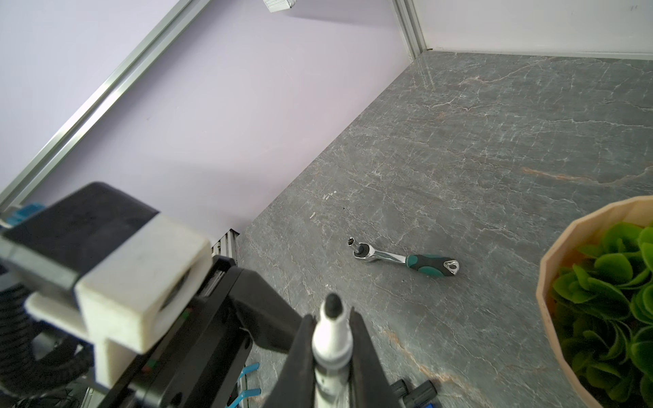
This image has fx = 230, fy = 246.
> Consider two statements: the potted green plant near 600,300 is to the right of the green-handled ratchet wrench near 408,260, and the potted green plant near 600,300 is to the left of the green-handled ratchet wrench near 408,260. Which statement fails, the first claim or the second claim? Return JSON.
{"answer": "the second claim"}
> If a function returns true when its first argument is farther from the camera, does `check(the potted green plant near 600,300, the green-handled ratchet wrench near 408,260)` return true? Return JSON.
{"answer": "no"}
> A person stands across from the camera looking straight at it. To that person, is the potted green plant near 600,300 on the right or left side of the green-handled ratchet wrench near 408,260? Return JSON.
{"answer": "left"}
